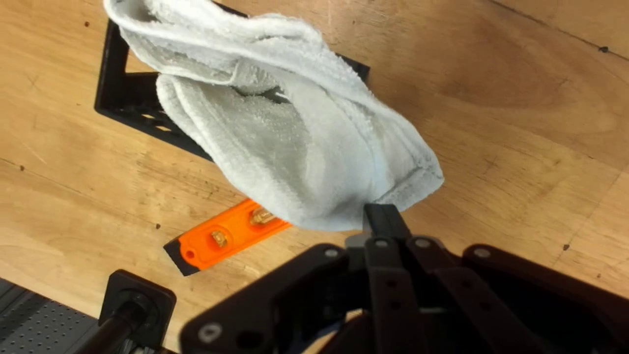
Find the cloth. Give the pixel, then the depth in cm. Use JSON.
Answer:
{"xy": [315, 128], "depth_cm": 16.3}

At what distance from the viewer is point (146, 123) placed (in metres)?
0.207

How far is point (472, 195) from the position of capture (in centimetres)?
32.1

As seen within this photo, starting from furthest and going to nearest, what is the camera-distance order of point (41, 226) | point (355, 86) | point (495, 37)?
point (41, 226) → point (495, 37) → point (355, 86)

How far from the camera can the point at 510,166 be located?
0.310 metres

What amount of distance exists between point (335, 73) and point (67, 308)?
1.208 m

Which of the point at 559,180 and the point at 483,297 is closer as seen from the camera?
the point at 483,297

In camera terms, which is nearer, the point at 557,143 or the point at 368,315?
the point at 368,315

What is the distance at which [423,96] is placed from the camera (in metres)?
0.302

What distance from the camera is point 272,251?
36.4 centimetres

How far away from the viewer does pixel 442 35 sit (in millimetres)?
287

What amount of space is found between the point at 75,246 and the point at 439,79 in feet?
1.339

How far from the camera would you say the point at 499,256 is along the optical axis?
0.387 feet

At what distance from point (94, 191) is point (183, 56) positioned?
26.9 centimetres

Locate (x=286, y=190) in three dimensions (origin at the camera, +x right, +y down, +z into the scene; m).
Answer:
(-0.014, 0.005, 0.174)

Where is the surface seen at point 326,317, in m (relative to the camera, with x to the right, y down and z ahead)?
(0.004, 0.047, 0.122)

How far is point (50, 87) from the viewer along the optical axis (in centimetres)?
34.4

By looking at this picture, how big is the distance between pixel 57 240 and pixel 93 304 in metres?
0.084
